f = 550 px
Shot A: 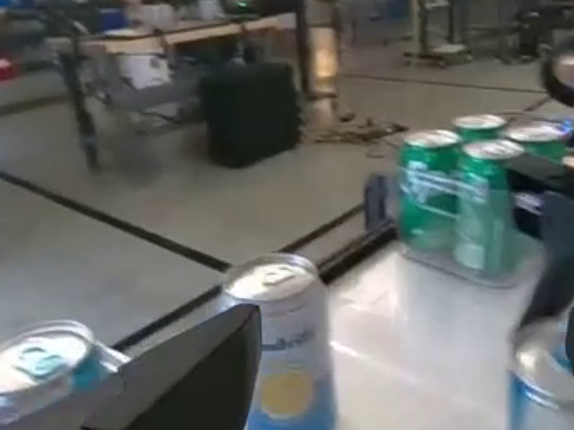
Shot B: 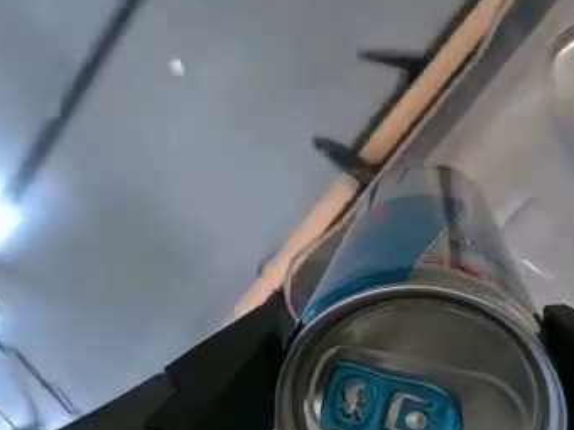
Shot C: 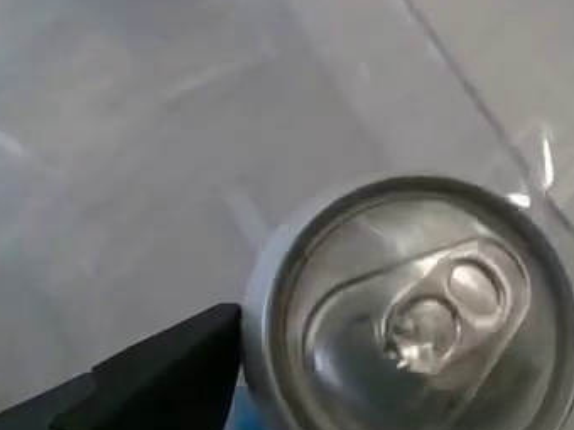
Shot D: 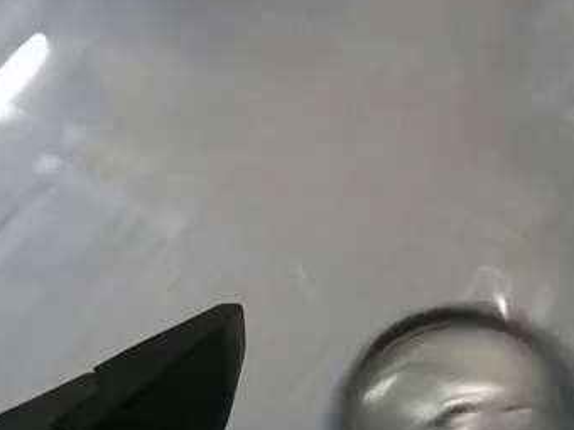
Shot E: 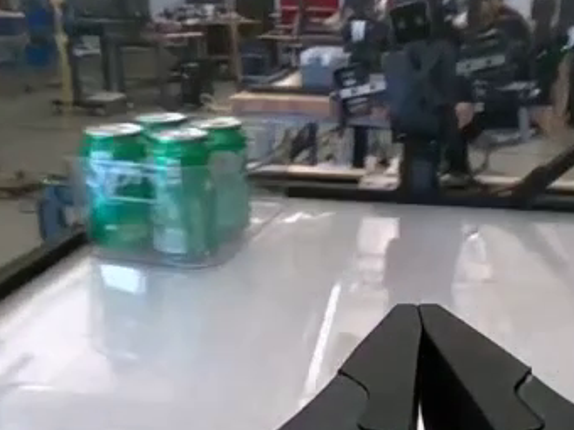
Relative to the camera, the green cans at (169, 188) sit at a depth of 54 cm.
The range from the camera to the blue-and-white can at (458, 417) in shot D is 21 cm.
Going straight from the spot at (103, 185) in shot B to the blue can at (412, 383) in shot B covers 145 cm.
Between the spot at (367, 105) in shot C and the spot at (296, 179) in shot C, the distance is 4 cm.
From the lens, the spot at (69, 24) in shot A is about 365 cm away.
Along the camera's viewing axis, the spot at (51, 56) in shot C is 26 cm out.
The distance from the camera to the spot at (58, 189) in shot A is 380 cm.
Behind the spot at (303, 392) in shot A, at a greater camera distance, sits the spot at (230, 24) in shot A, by 340 cm.
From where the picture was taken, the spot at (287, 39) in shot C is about 25 cm away.
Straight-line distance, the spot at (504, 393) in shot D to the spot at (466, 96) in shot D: 16 cm.
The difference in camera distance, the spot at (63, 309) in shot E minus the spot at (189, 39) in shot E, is -357 cm.
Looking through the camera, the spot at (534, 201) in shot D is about 25 cm away.
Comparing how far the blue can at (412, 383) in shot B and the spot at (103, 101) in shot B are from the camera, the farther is the spot at (103, 101) in shot B.
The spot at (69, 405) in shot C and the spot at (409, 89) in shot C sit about 20 cm from each other.
